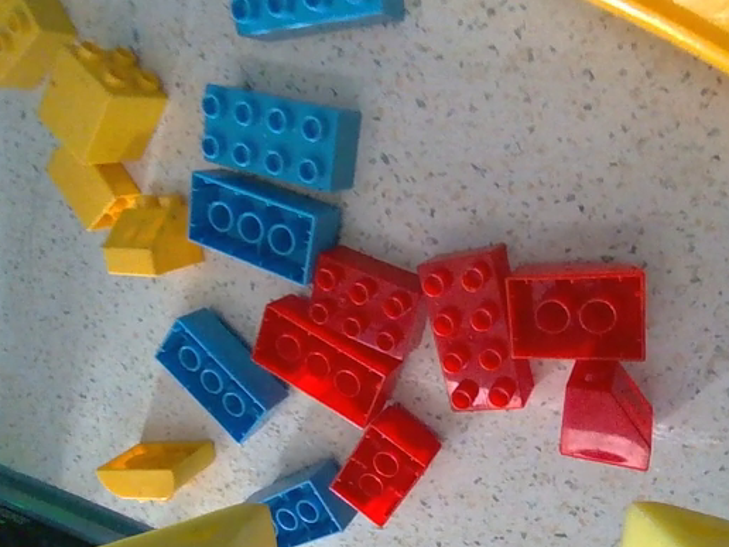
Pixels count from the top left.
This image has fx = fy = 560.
Looking at the image, the blue bricks at (274, 136) is positioned relative to the red bricks at (472, 327) in this vertical direction: up.
the way the yellow bin at (719, 37) has to move sideways to be horizontally centred in the shot: left.
In the frame, the red bricks at (472, 327) relative to the blue bricks at (274, 136) is on the right.
Pushing the yellow bin at (719, 37) to the blue bricks at (274, 136) moves it, in depth from the camera, farther
versus the red bricks at (472, 327), the yellow bin at (719, 37) in camera depth: closer
